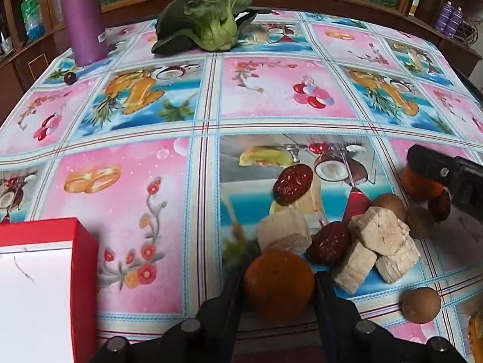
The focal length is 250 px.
In photo terms, if a rope tied to the pale rough-cut chunk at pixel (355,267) is pulled leftwards, does the pale rough-cut chunk move toward the centre or away from the centre? toward the centre
If the robot turned its wrist camera as little as possible so that the pale rough-cut chunk just slipped out of view, would it turn right or left? left
